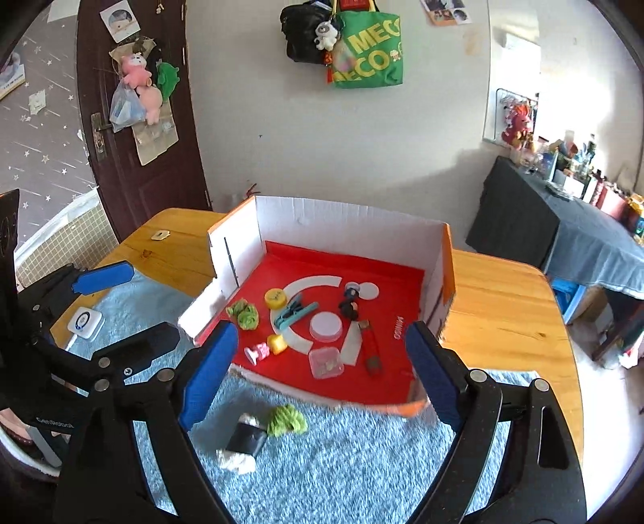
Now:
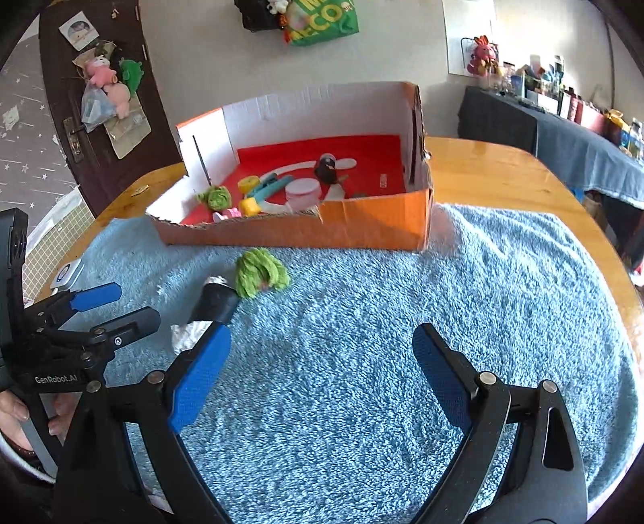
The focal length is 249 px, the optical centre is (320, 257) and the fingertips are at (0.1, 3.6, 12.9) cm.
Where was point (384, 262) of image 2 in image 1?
[379, 424]
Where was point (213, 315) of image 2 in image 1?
[248, 450]
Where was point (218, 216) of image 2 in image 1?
[249, 354]
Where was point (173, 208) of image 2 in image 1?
[202, 312]
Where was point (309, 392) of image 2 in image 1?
[312, 504]
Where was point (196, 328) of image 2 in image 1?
[238, 459]
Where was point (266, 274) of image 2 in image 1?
[291, 427]
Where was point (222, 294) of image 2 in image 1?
[256, 435]
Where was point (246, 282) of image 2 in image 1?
[275, 430]
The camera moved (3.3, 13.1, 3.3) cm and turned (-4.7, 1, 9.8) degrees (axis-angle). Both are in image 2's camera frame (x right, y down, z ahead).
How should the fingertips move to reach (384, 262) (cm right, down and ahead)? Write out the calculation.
Same point in image 1: (379, 424)
Lens distortion: too large to triangulate
Depth: about 18.0 cm
Right of the camera: about 4.8 cm
Down from the camera: about 0.4 cm
From the fingertips = (right, down, depth) - fingertips = (4.8, 0.4, 18.0) - (0.1, 3.6, 12.9) = (4.7, -3.2, 5.1) cm
If I closed now, would that point be between the fingertips? no
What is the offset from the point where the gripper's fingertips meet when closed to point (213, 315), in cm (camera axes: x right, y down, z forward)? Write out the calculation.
Same point in image 1: (248, 450)
Lens distortion: too large to triangulate
Depth: about 14.9 cm
Right of the camera: about -7.0 cm
Down from the camera: about 3.8 cm
From the fingertips = (right, down, depth) - fingertips = (-7.0, 3.8, 14.9) - (0.1, 3.6, 12.9) = (-7.1, 0.2, 2.0) cm
If I closed now, would that point be between the fingertips? no
